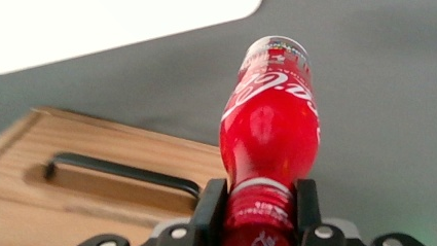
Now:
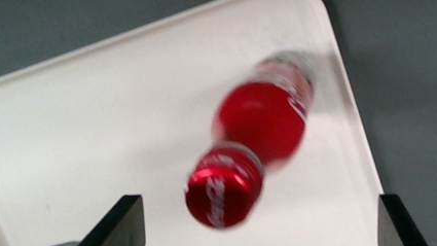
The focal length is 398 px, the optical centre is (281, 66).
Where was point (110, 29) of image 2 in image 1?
out of view
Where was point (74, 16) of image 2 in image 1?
out of view
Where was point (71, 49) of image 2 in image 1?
out of view
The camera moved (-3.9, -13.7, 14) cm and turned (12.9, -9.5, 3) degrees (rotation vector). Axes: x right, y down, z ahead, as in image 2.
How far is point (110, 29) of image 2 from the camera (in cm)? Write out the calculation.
Match in image 1: out of view, so can't triangulate
Depth ≈ 33.2 cm
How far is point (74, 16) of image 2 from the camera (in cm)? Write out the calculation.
Match in image 1: out of view, so can't triangulate
Depth ≈ 33.3 cm
